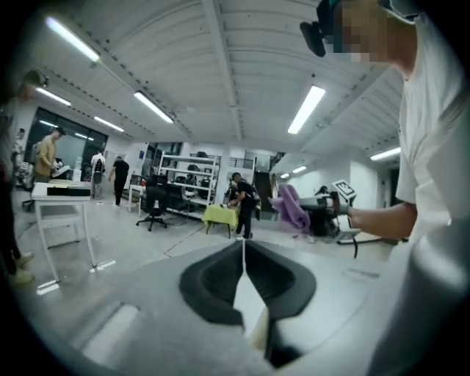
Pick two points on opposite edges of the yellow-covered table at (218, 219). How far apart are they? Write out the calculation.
True span ≈ 80.5 cm
Edge pixels: (202, 217), (237, 223)
Span in pixels = √((237 − 202)² + (223 − 217)²) = 36 px
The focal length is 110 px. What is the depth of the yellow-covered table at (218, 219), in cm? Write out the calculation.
Depth = focal length × true span ÷ span in pixels = 110 × 80.5 ÷ 36 = 246.0 cm
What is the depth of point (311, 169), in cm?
463.5
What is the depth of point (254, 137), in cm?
365.0
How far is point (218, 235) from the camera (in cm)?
247.3
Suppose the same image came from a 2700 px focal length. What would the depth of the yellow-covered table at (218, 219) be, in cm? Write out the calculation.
Depth = focal length × true span ÷ span in pixels = 2700 × 80.5 ÷ 36 = 6037.5 cm
